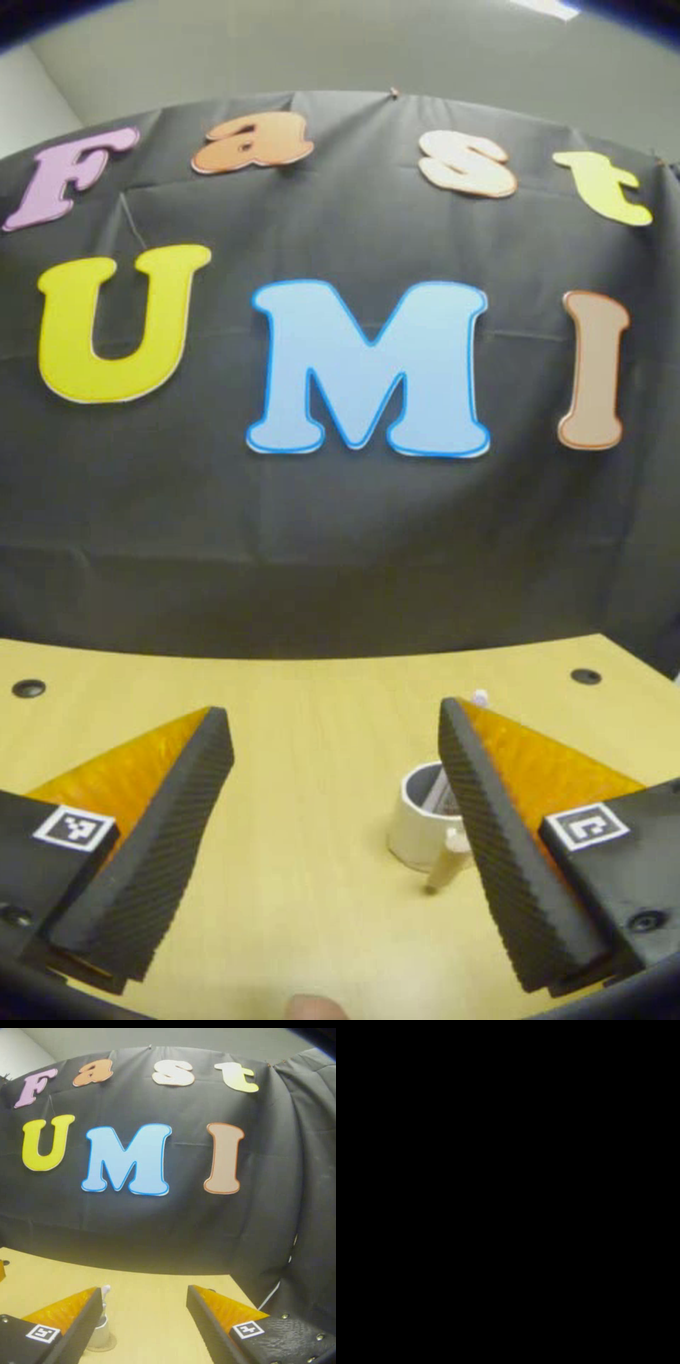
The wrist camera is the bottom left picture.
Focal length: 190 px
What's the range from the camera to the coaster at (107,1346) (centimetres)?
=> 22.5 centimetres
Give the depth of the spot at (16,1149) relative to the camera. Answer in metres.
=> 0.652 metres
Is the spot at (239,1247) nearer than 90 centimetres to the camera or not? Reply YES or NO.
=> YES
